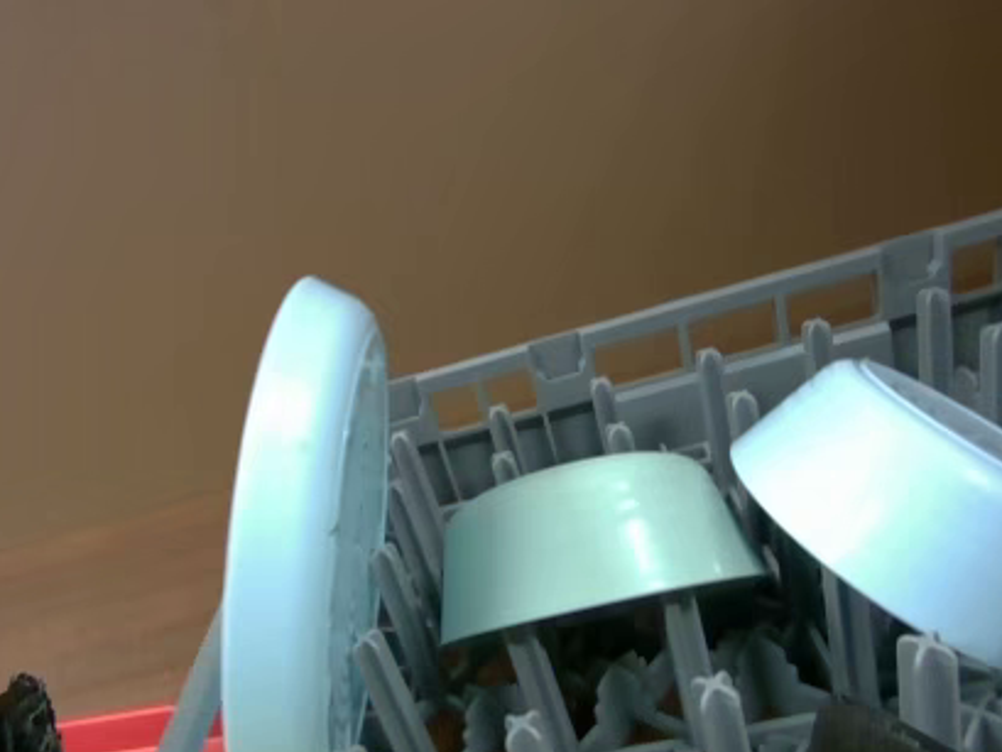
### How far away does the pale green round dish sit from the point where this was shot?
25.5 cm.

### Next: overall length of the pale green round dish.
10.0 cm.

